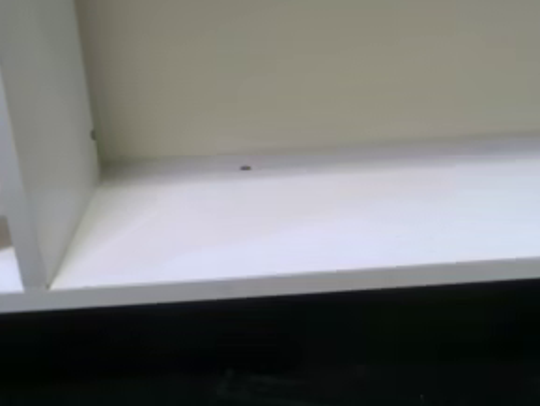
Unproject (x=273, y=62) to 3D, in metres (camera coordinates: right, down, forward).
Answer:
(0.001, -0.104, 0.471)

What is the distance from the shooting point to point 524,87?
50.4 cm

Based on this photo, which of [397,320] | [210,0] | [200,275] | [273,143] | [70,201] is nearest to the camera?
[200,275]

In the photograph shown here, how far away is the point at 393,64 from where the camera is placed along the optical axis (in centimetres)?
48.3

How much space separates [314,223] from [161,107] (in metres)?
0.170

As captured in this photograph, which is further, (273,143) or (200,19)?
(273,143)

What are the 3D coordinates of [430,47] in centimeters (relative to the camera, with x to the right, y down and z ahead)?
(11.8, -11.5, 48.2)

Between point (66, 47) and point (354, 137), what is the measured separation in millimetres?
230

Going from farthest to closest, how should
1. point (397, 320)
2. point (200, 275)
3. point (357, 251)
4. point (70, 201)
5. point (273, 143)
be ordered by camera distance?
1. point (273, 143)
2. point (397, 320)
3. point (70, 201)
4. point (357, 251)
5. point (200, 275)

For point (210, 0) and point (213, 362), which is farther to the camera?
point (210, 0)

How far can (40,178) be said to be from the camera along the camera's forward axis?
0.310 meters

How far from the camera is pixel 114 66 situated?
45.5 centimetres

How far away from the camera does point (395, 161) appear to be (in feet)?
1.530

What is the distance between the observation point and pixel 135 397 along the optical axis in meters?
0.347

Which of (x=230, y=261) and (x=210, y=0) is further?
(x=210, y=0)

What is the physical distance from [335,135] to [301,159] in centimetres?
4.1

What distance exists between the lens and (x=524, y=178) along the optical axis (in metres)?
0.434

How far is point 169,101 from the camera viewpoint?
0.471m

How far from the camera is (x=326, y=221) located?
1.241 ft

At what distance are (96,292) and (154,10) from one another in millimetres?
229

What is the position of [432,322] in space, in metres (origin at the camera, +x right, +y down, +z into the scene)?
(0.105, 0.078, 0.403)

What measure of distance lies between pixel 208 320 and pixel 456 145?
24.0cm

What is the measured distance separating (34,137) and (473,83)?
0.340 metres
